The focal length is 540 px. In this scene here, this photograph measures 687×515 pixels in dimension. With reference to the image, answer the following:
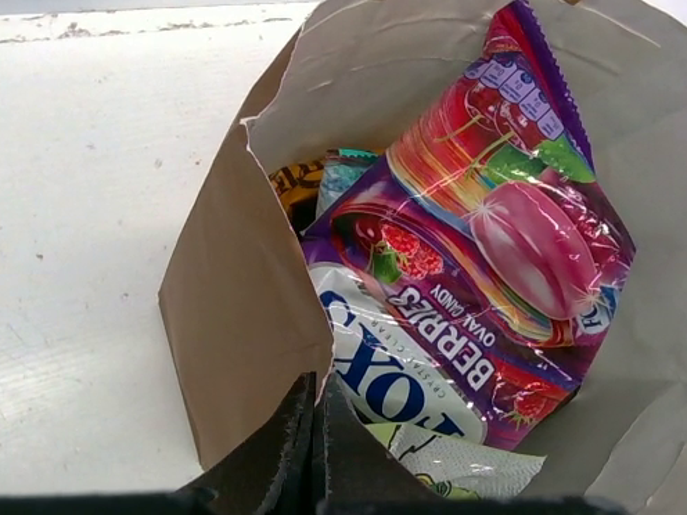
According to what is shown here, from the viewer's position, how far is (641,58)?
18.9cm

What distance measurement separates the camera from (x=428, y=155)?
0.177 meters

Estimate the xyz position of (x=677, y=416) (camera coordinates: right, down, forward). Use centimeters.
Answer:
(13.7, 6.5, 21.4)

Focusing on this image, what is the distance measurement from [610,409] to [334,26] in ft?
0.655

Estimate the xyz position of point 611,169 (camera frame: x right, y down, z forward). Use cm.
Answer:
(11.3, -3.7, 22.8)

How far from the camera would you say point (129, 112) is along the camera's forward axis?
38.2cm

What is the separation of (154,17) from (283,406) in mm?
369

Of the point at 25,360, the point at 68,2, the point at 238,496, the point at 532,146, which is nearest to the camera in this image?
the point at 238,496

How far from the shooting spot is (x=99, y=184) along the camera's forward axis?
366mm

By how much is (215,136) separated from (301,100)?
23.3 centimetres

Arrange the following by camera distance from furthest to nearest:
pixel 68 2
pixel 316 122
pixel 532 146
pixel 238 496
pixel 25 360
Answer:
pixel 68 2 > pixel 25 360 > pixel 316 122 > pixel 532 146 > pixel 238 496

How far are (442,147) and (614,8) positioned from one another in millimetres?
72

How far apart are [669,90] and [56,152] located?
1.148ft

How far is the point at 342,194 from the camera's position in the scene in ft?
0.659

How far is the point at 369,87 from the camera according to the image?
19.7 cm

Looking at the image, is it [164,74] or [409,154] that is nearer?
[409,154]

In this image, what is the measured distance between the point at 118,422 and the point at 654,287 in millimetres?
312

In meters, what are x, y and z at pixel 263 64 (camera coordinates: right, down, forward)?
(-0.061, -0.147, 0.420)

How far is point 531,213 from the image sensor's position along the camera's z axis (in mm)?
168

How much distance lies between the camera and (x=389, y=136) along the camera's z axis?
223 mm

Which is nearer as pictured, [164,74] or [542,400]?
[542,400]

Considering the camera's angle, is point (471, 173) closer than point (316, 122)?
Yes

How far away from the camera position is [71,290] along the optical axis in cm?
34.7
